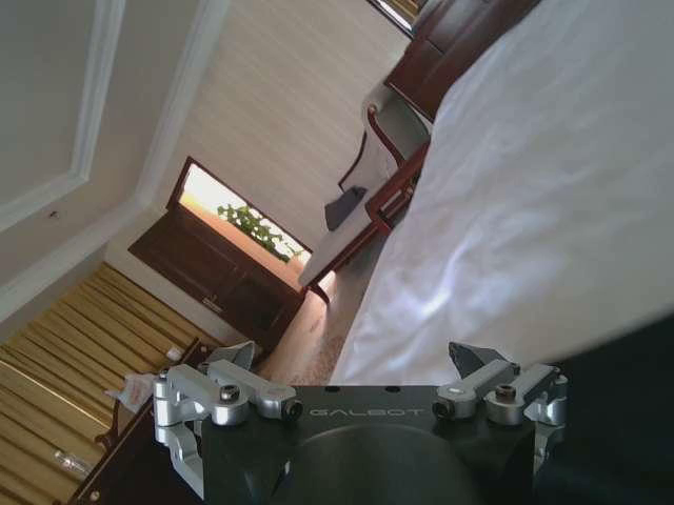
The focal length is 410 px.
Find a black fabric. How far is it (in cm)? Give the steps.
Location: (338, 209)
Edges: (326, 222), (358, 186)
Apparent size = √((358 - 326)² + (222 - 186)²) = 48 px
Physical size ≈ 43.7 cm
Depth = focal length · physical size / apparent size = 410 · 43.7 / 48 = 373.3 cm
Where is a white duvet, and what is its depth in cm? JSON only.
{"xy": [530, 251], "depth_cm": 36.1}
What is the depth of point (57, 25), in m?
2.398
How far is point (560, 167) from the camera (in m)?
0.414
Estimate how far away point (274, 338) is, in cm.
478.7
